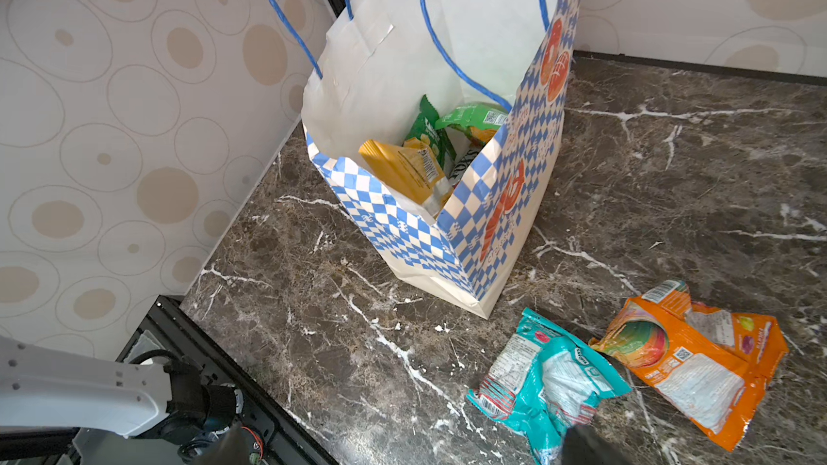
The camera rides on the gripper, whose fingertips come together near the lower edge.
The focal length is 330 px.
What's the left-right separation from the fingertips to the orange packet at pixel (693, 360), in centimeters? A rough figure will do. Say it as you would aloud. Answer: Right by twenty-eight centimetres
Distance, please: fingertips to the mustard-yellow packet at pixel (404, 168). (Unit: centimeters) A rough figure will do. Say it as you would aloud. Answer: Twenty-eight centimetres
Suppose you drive the end effector forward by 38 centimetres. Would you still come up short of the orange packet at pixel (693, 360)? Answer: No
